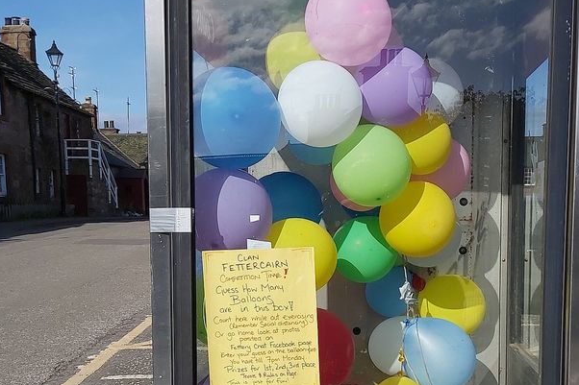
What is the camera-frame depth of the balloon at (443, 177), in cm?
259.6
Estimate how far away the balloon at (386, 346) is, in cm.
264.6
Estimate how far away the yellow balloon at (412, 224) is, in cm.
245.9
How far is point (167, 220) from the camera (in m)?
2.034
